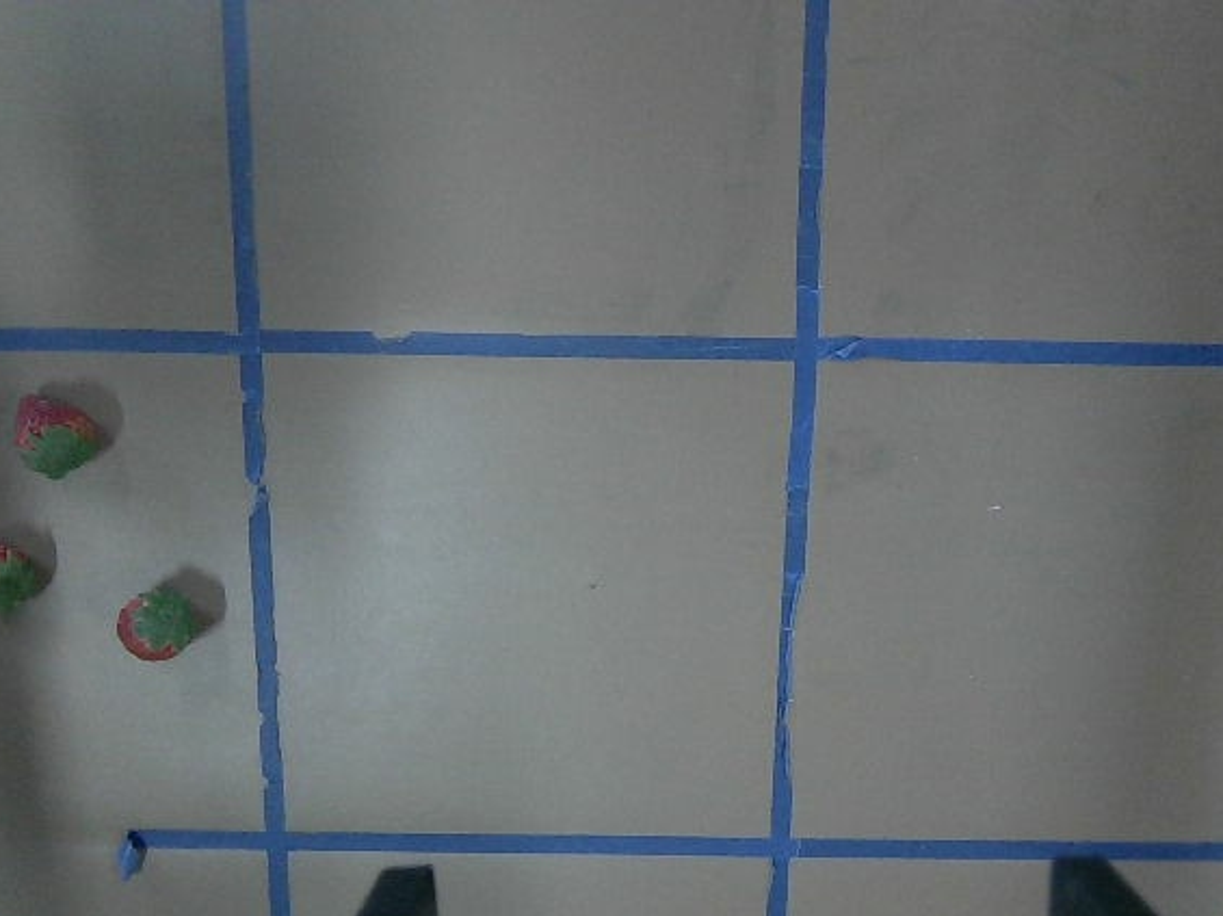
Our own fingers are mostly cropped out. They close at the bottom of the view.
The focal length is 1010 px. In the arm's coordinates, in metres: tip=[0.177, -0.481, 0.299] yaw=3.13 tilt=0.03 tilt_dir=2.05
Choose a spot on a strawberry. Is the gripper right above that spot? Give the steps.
Strawberry: pixel (55, 434)
Spot straight below the gripper: (686, 565)
Gap right in the picture ≈ -0.265 m
Gap up in the picture ≈ 0.067 m
Picture right, in the arm's axes = (cos(yaw), sin(yaw)) = (cos(3.13), sin(3.13)) = (-1.000, 0.012)
Picture up, in the arm's axes = (-sin(yaw), cos(yaw)) = (-0.012, -1.000)
Move = gap right * picture right + gap up * picture up = -0.265 * (-1.000, 0.012) + 0.067 * (-0.012, -1.000) = (0.264, -0.070) m
Goal = tip + move = (0.177, -0.481) + (0.264, -0.070) = (0.441, -0.551) m
Length of the move = sqrt(0.264^2 + (-0.070)^2) = 0.273 m
Lined up (within 0.02 m)? 0.273 >= 0.02, so no
